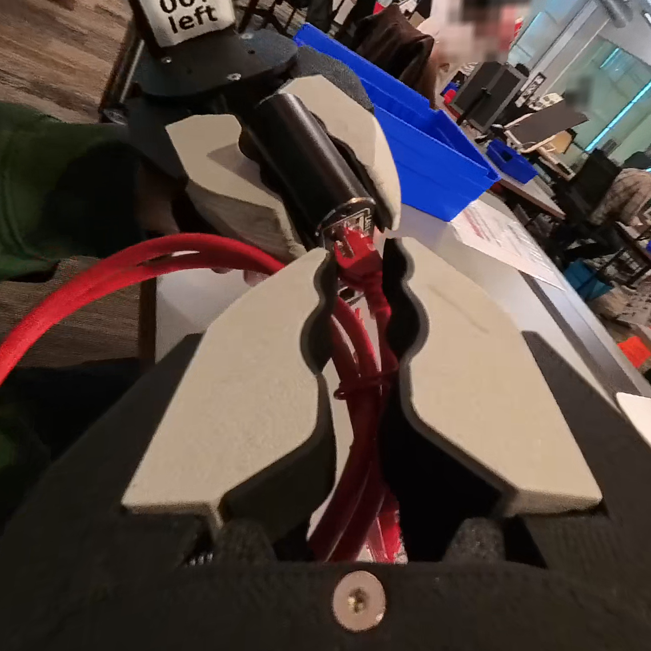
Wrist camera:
Operator: Would you say the point at (422, 49) lies more than 4 metres from where the camera is? Answer yes or no.
Robot: no
Operator: Compared with the point at (103, 47), is the point at (376, 266) farther from the camera? Answer yes or no.
Robot: no
Operator: For this image, determine the depth of the point at (548, 249).
Robot: It's roughly 4.35 metres from the lens.
